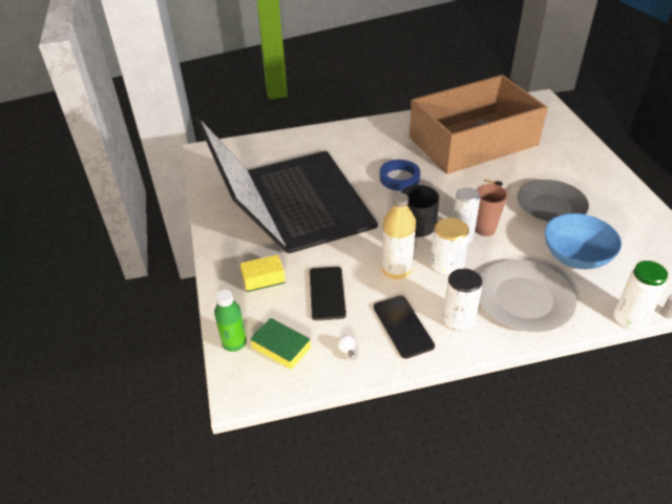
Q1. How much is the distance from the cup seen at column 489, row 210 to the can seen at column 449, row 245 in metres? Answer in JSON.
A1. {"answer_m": 0.16}

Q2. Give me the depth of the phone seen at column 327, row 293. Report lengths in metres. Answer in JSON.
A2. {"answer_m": 1.33}

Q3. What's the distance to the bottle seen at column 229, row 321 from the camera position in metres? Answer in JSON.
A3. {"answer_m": 1.17}

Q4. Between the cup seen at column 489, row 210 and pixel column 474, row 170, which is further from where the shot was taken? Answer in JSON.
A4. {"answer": "pixel column 474, row 170"}

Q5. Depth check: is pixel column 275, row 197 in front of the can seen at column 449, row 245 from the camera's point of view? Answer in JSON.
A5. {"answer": false}

